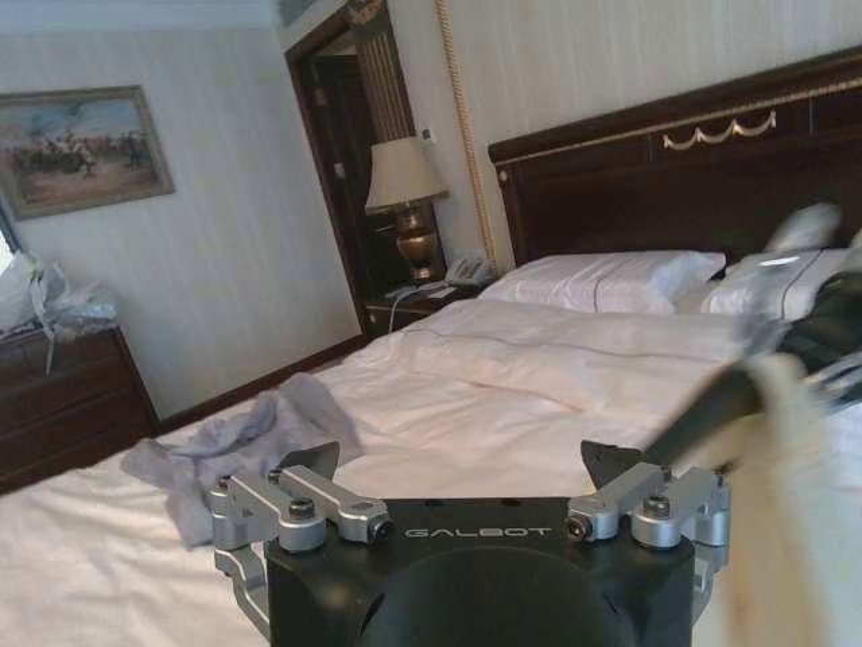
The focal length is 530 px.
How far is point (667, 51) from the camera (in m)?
1.774
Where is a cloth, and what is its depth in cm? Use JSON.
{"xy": [298, 417], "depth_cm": 123.0}
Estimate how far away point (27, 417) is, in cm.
246.5
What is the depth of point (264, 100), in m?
3.549
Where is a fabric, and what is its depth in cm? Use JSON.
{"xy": [626, 282], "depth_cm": 173.8}
